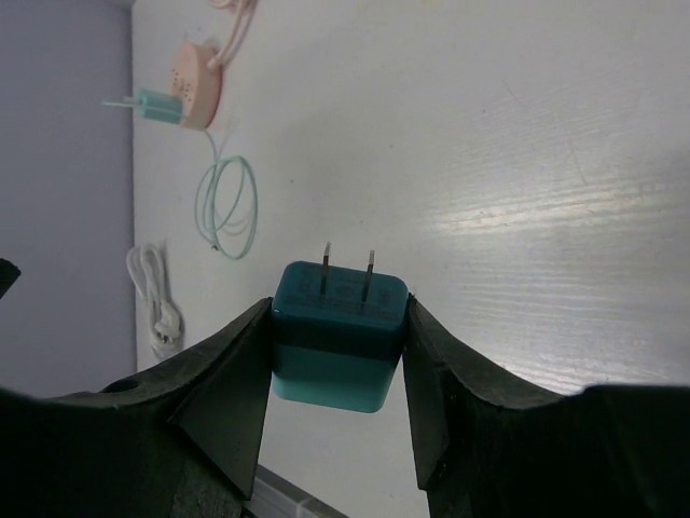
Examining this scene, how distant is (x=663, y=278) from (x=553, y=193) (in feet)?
0.208

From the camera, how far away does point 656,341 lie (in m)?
0.185

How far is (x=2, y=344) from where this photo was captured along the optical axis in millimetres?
633

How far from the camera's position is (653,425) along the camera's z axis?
31 millimetres

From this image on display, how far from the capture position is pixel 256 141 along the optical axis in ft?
1.444

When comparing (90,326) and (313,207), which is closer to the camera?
(313,207)

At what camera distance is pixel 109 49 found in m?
0.761

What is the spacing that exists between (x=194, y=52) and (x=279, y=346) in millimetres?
476

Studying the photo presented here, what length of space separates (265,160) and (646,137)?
32.6 cm

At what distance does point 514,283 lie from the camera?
0.765 feet

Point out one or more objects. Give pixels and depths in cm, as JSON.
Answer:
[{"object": "plug", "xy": [339, 346], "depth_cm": 12.6}]

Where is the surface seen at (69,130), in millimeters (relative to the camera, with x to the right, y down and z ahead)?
(-481, -215, 710)

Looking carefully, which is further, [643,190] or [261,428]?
[643,190]

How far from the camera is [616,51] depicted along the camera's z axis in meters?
0.196

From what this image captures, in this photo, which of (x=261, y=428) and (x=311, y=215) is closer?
(x=261, y=428)

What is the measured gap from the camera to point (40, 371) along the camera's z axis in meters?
0.662

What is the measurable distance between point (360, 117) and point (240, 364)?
26.3cm

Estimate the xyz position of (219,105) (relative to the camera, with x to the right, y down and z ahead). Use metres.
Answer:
(-0.160, -0.181, 0.504)
